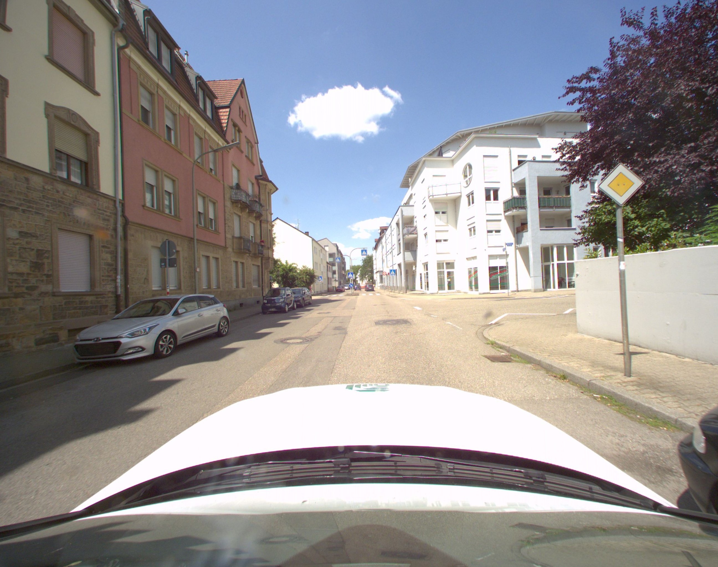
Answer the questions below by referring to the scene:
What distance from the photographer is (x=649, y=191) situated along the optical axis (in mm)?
6027

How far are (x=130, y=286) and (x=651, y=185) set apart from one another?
15661 mm

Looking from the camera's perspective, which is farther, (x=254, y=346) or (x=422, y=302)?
(x=422, y=302)

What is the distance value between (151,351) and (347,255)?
37769 mm

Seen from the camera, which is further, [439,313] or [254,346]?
[439,313]

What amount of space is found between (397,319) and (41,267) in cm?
1078

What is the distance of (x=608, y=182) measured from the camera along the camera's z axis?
12.2 feet

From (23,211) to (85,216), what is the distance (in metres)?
1.54

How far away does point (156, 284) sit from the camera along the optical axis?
11558 mm

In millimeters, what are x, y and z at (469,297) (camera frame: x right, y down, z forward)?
(8072, 1168, 20480)

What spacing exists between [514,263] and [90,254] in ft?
85.9

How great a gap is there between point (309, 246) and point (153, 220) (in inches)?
1362

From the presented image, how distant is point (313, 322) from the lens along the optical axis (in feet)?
36.1

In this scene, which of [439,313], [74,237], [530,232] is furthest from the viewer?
[530,232]

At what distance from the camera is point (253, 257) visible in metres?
21.4

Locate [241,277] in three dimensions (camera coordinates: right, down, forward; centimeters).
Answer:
(-894, -31, 1958)

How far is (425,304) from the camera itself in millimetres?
16506

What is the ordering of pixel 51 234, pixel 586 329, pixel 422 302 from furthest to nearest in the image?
pixel 422 302 > pixel 51 234 > pixel 586 329

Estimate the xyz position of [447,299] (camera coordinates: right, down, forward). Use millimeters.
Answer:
(6449, 1311, 20688)

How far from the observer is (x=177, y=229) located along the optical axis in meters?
12.9

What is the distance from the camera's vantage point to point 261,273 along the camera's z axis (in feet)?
75.4

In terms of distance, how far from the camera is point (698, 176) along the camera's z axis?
500 cm

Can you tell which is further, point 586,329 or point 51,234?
point 51,234
